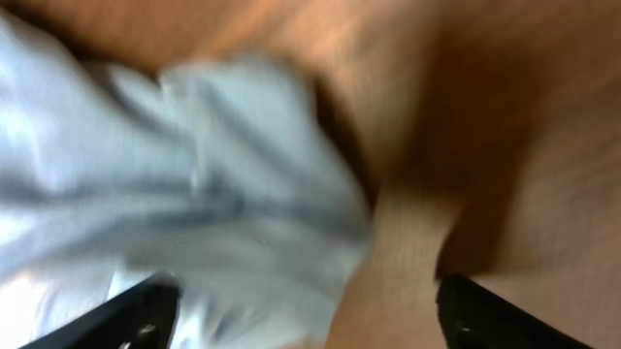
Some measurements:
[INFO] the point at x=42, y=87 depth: 9.2 cm
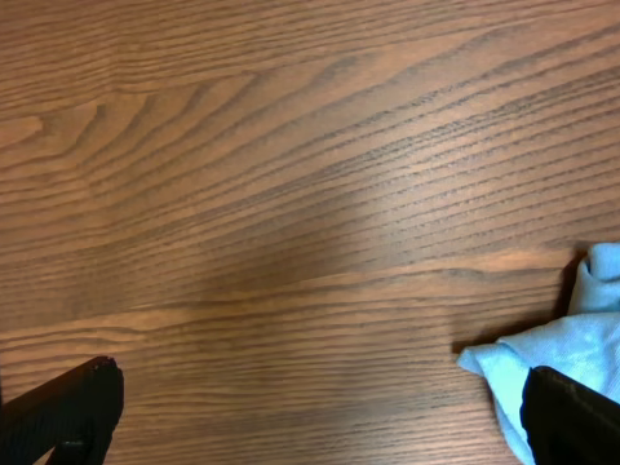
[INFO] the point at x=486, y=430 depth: 22.9 cm
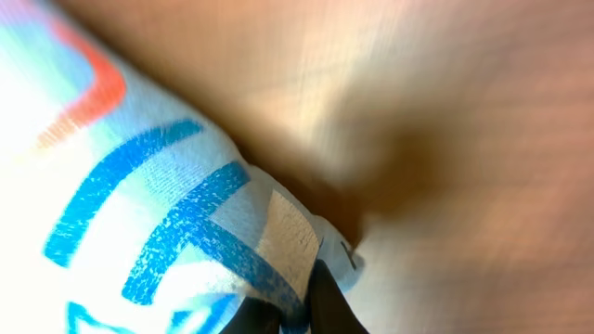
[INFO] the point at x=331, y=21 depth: 11.1 cm
